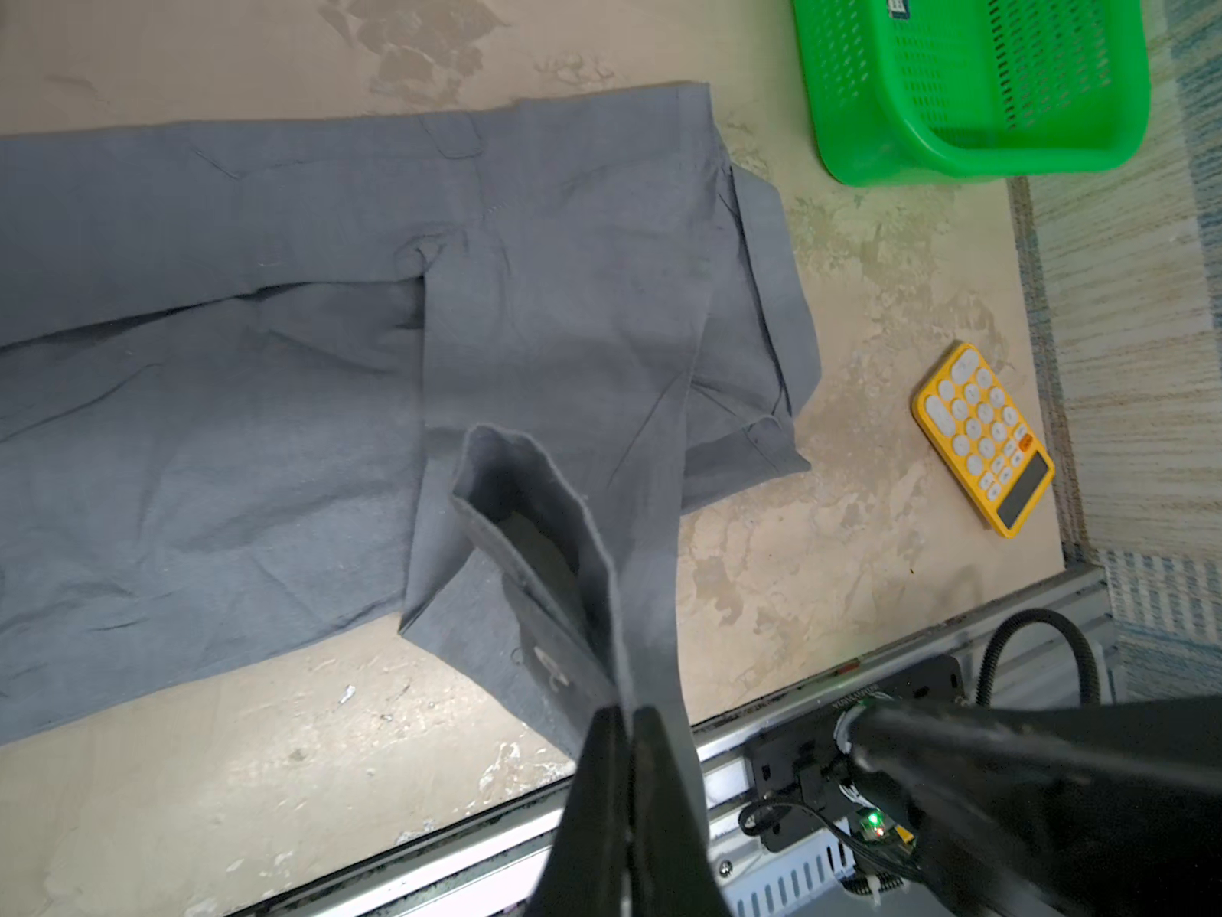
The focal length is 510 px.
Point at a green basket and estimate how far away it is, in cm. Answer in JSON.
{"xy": [953, 90], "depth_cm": 44.3}
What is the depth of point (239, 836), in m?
0.26
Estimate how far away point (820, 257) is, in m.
0.40
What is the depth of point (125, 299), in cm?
24.0
